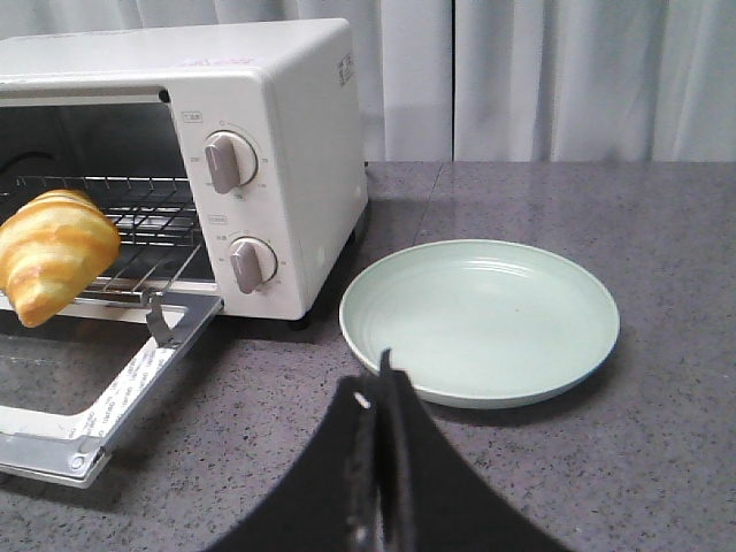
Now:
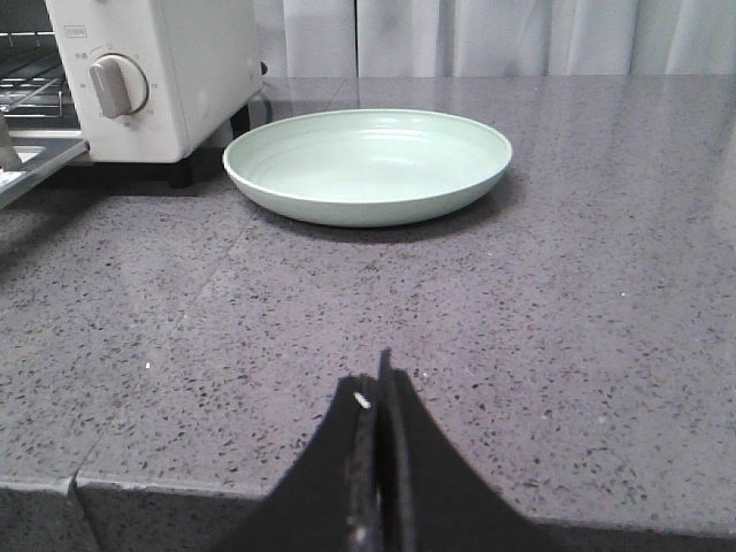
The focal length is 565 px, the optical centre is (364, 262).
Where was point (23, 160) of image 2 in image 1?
[171, 327]
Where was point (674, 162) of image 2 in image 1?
out of view
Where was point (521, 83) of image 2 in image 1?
[623, 174]
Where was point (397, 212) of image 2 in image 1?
[506, 404]
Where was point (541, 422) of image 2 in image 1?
out of view
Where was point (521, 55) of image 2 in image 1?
[623, 141]
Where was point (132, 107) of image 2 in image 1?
[263, 278]
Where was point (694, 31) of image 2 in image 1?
out of view
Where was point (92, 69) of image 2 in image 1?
[232, 256]
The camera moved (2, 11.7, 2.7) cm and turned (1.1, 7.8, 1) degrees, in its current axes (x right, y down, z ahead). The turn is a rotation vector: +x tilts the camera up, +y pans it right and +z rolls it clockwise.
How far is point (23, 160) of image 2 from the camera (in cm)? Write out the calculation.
In image 1: (171, 327)
Lens distortion: small
Without the rotation = (171, 327) rotated by (-1.1, -7.8, -1) degrees = (81, 346)
Disparity in y = 346 - 160 = 186 px
Pixels from centre = 346 - 262 = 84 px
Depth = (focal length * move down - pixels from centre * move ahead) / disparity = (565 * 11.7 - 84 * 2.7) / 186 = (6610.5 - 226.8) / 186 = 6383.7 / 186 = 34.3 cm
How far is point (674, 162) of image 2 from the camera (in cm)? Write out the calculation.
In image 1: out of view, so can't triangulate
Depth ≈ 42.8 cm
